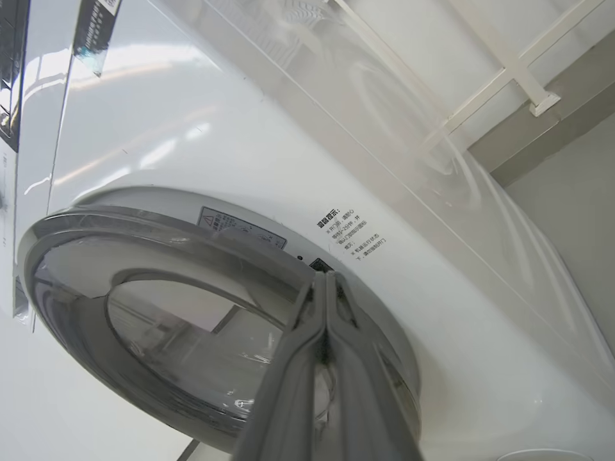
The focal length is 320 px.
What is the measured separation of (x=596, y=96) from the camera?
80.9cm

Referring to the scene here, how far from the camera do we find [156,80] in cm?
21.8

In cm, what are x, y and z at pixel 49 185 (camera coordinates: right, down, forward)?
(-24.5, -4.3, 30.3)

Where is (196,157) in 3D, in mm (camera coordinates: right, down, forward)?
(-82, -54, 241)

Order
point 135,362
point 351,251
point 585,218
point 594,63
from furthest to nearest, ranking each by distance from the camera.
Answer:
point 594,63
point 585,218
point 135,362
point 351,251

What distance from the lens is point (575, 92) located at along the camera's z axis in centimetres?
87.9

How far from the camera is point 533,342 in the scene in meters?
0.250

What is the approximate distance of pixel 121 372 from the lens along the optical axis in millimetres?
442

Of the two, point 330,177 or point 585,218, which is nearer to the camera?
point 330,177

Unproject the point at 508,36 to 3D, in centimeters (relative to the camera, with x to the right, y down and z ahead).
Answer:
(63.7, -61.8, 101.4)

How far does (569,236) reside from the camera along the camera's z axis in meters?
0.675

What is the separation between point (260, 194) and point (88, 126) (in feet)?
0.480

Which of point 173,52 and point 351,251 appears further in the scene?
point 351,251

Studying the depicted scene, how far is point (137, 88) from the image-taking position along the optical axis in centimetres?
22.5

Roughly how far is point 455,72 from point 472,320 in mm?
1103

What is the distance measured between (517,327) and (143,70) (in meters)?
0.336

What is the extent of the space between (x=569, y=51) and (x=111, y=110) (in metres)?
1.342

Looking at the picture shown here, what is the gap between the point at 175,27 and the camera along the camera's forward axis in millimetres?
198

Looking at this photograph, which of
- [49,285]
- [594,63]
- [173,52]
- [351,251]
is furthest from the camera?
[594,63]

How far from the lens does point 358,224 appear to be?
0.233 m

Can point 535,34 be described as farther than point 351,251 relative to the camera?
Yes

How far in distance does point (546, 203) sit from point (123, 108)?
37.22 inches

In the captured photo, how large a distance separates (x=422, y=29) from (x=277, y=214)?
3.643 ft
